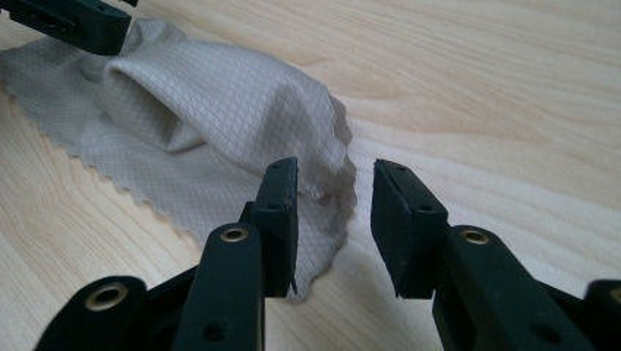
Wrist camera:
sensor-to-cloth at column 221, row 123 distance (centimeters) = 12.6
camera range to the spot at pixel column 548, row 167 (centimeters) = 13.9
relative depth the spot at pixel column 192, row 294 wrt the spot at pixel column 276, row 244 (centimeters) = -2.1
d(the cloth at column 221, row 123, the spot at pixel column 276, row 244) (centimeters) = 6.9
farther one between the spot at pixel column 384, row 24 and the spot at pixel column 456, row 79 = spot at pixel column 384, row 24
